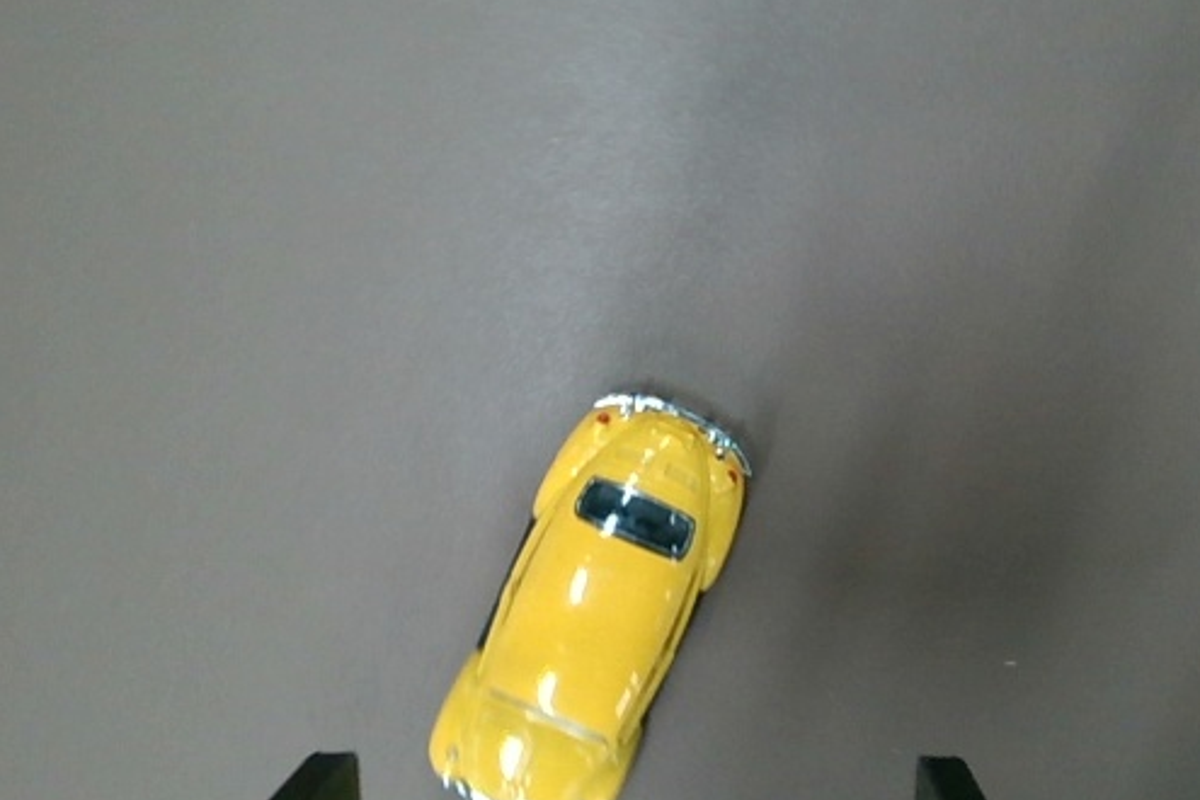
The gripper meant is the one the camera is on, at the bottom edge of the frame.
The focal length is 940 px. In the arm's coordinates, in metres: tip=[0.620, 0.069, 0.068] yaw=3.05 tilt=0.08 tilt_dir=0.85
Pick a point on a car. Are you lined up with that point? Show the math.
Car: pixel (641, 495)
Spot straight below the gripper: (663, 671)
Gap right in the picture ~ -0.004 m
Gap up in the picture ~ 0.041 m
Picture right, in the arm's axes = (cos(yaw), sin(yaw)) = (cos(3.05), sin(3.05)) = (-0.996, 0.091)
Picture up, in the arm's axes = (-sin(yaw), cos(yaw)) = (-0.091, -0.996)
Move = gap right * picture right + gap up * picture up = -0.004 * (-0.996, 0.091) + 0.041 * (-0.091, -0.996) = (0.000, -0.041) m
Goal = tip + move = (0.620, 0.069) + (0.000, -0.041) = (0.620, 0.028) m
Distance to move = sqrt(0.000**2 + (-0.041)**2) = 0.041 m
Lined up (within 0.02 m)? 0.041 >= 0.02, so no
